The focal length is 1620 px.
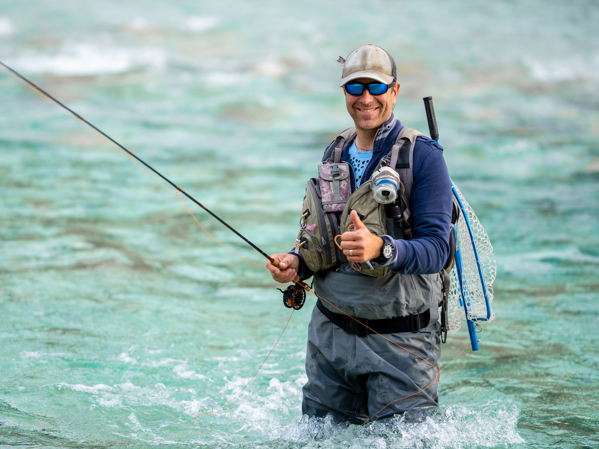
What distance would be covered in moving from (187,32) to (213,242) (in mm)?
27652

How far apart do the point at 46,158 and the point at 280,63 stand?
16.3m

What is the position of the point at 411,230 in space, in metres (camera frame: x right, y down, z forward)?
(0.50, 0.03, 7.23)

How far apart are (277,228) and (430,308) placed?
10355 mm

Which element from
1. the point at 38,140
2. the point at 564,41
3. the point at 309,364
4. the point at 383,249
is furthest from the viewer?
the point at 564,41

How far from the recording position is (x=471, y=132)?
27.8 metres

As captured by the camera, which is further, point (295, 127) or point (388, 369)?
point (295, 127)

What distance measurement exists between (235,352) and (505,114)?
19.8 meters

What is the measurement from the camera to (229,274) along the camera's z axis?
15.7 m

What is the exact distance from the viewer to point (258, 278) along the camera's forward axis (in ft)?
51.1

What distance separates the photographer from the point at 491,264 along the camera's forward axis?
8660 mm

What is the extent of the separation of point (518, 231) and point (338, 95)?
1525cm

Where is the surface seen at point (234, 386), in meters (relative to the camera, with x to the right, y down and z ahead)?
(-0.42, 1.06, 10.63)

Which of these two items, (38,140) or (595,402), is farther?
(38,140)

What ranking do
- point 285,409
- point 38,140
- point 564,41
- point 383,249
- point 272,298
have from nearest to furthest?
1. point 383,249
2. point 285,409
3. point 272,298
4. point 38,140
5. point 564,41

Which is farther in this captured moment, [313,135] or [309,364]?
[313,135]

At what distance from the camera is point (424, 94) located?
1338 inches

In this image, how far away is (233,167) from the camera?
2293 centimetres

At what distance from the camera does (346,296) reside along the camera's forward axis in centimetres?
737

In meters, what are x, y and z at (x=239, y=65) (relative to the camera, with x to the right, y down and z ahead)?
(-1.39, -3.69, 37.62)

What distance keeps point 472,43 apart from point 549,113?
527 inches

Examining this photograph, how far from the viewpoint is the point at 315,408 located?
8.00 metres

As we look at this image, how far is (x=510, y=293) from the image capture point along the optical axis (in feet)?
47.7
